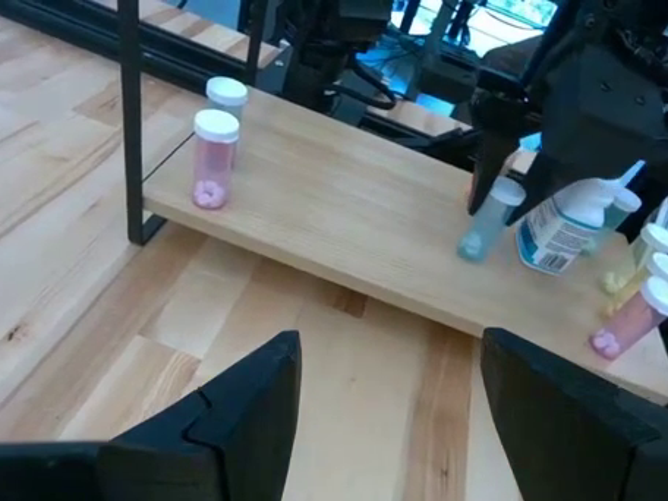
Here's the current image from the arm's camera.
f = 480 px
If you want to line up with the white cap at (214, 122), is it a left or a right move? left
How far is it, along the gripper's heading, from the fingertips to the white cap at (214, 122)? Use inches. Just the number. 7.8
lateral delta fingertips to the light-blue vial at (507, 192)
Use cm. right: 9.9
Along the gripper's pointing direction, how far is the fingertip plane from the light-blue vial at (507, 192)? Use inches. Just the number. 9.1
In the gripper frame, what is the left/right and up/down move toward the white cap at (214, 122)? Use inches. left: 3.5, up: 1.6
